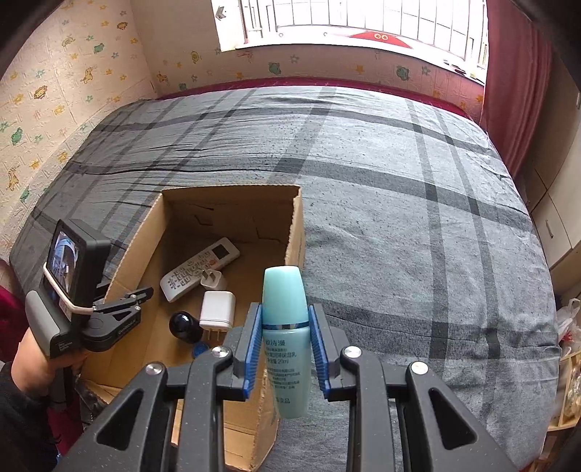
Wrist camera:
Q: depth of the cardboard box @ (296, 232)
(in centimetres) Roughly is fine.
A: 23
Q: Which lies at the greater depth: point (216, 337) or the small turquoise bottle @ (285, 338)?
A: point (216, 337)
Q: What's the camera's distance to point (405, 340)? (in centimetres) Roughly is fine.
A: 25
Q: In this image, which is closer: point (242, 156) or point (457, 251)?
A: point (457, 251)
